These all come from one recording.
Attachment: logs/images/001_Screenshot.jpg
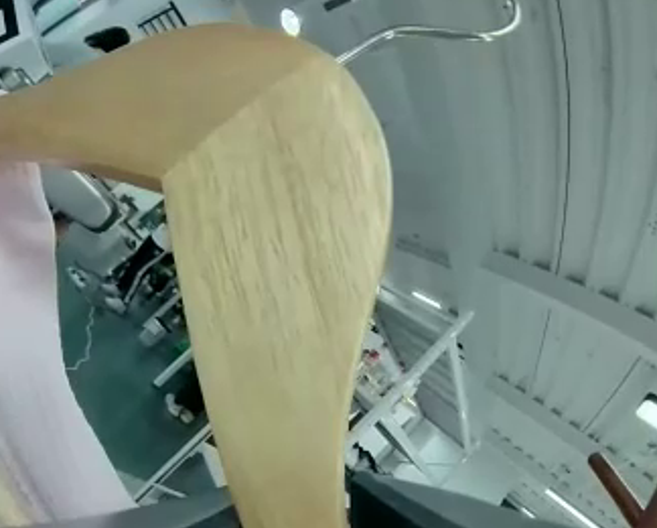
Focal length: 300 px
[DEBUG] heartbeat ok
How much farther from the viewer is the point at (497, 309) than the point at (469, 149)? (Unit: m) 0.83 m
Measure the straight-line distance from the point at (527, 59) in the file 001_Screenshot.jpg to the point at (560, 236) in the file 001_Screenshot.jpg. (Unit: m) 1.00 m
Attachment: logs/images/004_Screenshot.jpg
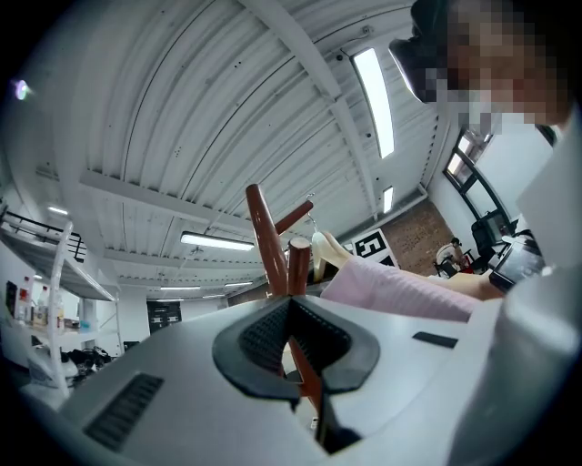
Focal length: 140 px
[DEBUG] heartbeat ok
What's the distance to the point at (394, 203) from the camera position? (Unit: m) 3.52 m
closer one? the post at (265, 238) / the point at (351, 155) The post at (265, 238)
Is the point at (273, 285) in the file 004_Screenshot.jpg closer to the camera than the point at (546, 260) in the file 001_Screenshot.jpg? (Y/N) Y
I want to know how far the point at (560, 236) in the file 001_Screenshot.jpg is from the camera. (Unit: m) 1.60 m
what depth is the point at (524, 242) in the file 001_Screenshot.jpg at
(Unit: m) 1.87 m
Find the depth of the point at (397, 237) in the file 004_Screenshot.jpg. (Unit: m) 3.45 m
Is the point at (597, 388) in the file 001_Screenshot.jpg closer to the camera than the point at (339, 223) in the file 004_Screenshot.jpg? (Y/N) Y
